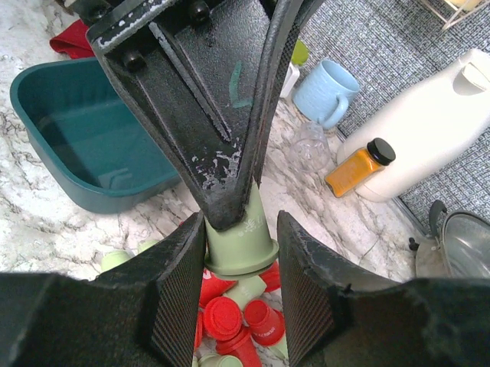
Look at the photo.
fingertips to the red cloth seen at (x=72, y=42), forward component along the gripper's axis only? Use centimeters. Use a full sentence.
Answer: Measured along the approach axis, the fingertips are short of the red cloth seen at (x=72, y=42) by 31.3 centimeters.
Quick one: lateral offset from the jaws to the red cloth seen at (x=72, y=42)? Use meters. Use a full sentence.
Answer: The left/right gap between the gripper fingers and the red cloth seen at (x=72, y=42) measures 0.224 meters to the left.
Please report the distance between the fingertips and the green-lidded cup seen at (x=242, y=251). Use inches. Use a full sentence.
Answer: Measured at the fingertips, my distance to the green-lidded cup seen at (x=242, y=251) is 0.9 inches.
